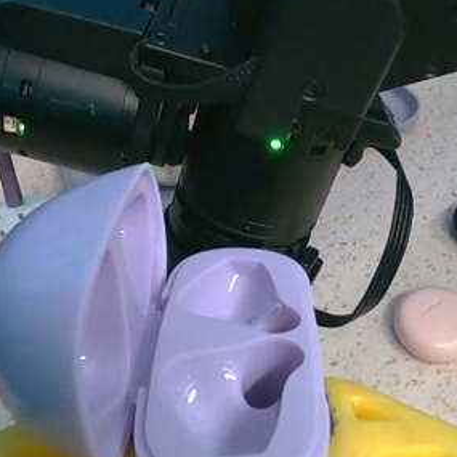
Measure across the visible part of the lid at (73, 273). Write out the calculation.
Real span ≈ 3.0 cm
Edge pixels: (43, 437), (91, 182)
Span in the image = √((91 - 43)² + (437 - 182)²) = 259 px
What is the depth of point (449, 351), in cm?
35.7
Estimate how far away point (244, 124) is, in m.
0.182
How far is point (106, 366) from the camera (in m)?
0.064
